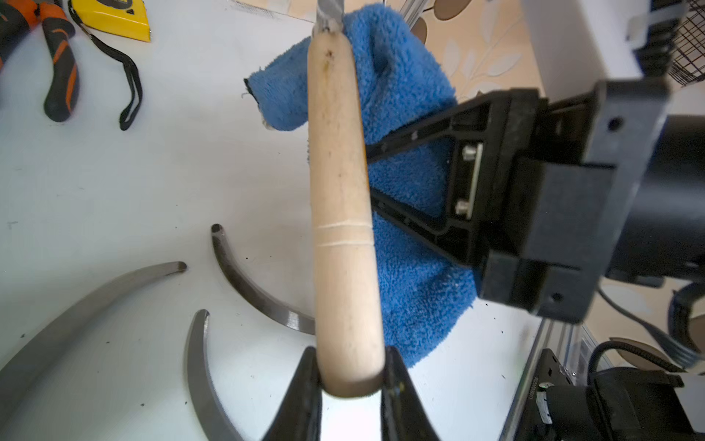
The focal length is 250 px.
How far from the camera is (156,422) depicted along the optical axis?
0.16m

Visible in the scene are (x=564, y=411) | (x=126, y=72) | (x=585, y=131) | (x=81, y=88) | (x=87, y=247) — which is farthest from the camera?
(x=564, y=411)

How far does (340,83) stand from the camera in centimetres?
9.7

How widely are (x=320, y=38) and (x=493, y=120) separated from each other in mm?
75

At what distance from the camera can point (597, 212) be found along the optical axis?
0.07 meters

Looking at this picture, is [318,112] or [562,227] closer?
[562,227]

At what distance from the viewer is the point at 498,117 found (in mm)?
89

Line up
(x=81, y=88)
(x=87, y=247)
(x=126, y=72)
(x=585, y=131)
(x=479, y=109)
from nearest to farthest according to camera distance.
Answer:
(x=585, y=131) < (x=479, y=109) < (x=87, y=247) < (x=81, y=88) < (x=126, y=72)

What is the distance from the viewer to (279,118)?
0.466ft

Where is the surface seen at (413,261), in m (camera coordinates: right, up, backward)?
(0.031, -0.020, -0.125)

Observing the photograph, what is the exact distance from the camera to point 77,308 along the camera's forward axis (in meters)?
0.16

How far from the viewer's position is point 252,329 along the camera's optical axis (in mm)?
212

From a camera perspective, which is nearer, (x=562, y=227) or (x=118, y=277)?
(x=562, y=227)

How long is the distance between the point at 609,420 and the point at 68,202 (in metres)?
0.58

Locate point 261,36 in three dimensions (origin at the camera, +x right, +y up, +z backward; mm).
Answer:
(-145, 274, -395)

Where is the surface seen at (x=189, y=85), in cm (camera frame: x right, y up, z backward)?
(-18.8, 14.5, -28.5)

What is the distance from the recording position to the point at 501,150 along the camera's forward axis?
0.09m

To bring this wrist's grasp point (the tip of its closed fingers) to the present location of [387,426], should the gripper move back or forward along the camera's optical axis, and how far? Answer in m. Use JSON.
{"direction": "back", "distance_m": 0.024}

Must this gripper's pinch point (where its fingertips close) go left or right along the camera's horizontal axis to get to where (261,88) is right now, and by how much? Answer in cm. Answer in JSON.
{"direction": "left", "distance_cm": 5.0}

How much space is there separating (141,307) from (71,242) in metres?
0.07

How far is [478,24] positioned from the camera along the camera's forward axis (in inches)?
21.82

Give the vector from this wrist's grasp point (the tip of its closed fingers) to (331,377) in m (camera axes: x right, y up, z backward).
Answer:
(-0.006, 0.006, 0.020)

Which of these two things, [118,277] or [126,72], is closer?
[118,277]

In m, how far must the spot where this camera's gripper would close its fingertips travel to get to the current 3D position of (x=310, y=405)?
0.03

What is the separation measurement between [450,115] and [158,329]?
0.23 m

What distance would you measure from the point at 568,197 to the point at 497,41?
0.65 meters
